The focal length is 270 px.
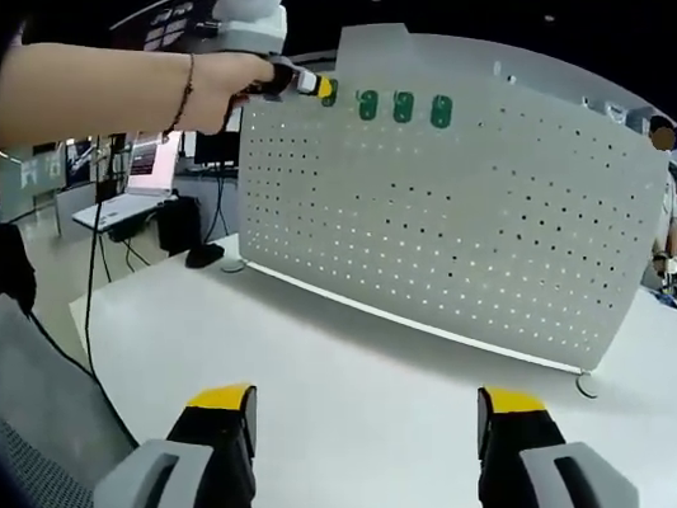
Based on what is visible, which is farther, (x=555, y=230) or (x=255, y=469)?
(x=555, y=230)

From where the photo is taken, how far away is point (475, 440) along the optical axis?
0.666 ft

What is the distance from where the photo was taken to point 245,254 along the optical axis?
1.813 ft

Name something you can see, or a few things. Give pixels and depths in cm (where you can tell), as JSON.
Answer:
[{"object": "white table", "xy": [360, 384], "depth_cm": 28.6}, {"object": "white perforated mounting plate", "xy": [474, 244], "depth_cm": 31.8}, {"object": "thin cable", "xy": [92, 276]}]

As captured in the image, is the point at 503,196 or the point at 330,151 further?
the point at 330,151

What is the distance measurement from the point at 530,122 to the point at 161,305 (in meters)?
0.61

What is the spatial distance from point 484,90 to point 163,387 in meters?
0.53

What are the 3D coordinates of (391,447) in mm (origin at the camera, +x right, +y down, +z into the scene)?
(47, 186, 205)

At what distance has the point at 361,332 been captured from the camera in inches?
14.97

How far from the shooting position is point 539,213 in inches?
10.29

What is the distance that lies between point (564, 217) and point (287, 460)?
40.6 centimetres

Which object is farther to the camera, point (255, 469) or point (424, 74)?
point (424, 74)

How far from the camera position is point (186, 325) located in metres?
0.35

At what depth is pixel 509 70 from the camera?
184.7 centimetres

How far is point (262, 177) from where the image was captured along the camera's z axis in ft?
1.54

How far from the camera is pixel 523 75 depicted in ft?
5.86

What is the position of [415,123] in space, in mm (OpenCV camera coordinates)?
(97, -171, 311)

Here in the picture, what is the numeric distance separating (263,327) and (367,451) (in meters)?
0.23
